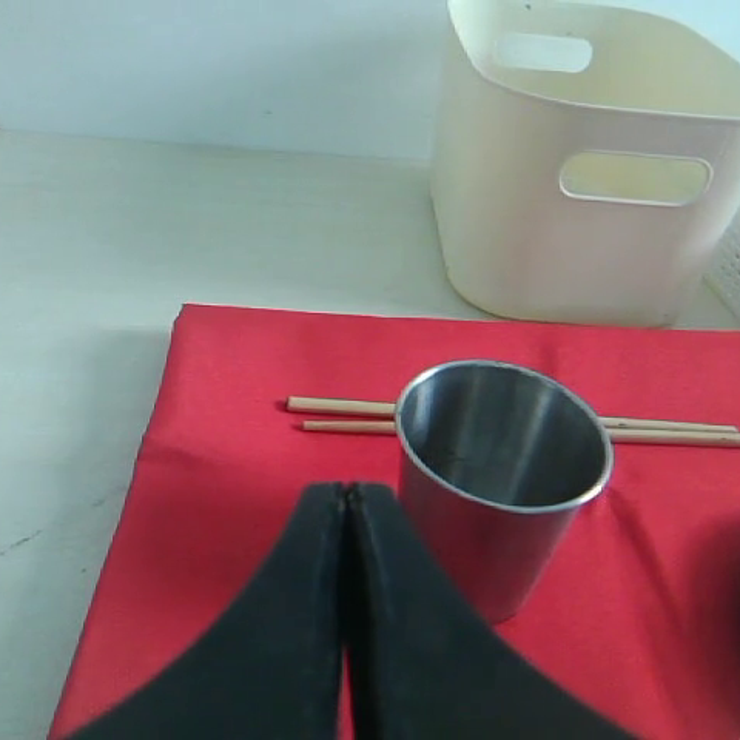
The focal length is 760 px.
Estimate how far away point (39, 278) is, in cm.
47.2
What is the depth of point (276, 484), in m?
0.34
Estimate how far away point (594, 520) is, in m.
0.34
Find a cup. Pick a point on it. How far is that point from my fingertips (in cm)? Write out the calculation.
Where the fingertips would meet: pixel (355, 538), depth: about 12.0 cm
Cup: pixel (501, 464), depth: about 31.4 cm
Ahead = object depth - fingertip depth = 31.4 - 12.0 = 19.4 cm
Right of the fingertips: about 6.3 cm
Down from the fingertips: about 2.1 cm
Total distance = sqrt(ahead^2 + right^2 + down^2) = sqrt(19.4^2 + 6.3^2 + 2.1^2) = 20.5 cm
